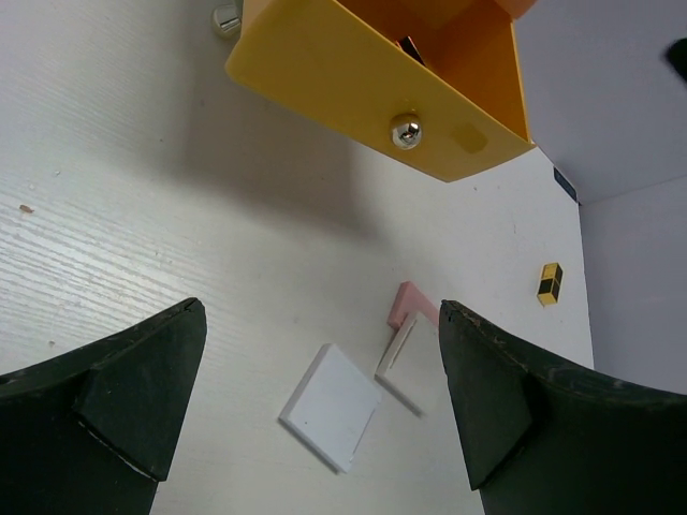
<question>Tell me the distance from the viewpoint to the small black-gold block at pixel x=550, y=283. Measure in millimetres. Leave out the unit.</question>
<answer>665</answer>
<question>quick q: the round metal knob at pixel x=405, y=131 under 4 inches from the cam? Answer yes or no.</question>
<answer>No.</answer>
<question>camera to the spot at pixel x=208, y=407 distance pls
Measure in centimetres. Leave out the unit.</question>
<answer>28.8</answer>
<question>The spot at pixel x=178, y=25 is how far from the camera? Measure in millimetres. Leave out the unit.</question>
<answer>338</answer>
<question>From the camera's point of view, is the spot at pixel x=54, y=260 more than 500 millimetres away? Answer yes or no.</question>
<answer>No.</answer>
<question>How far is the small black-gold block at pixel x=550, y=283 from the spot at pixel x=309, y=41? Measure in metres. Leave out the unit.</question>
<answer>0.592</answer>
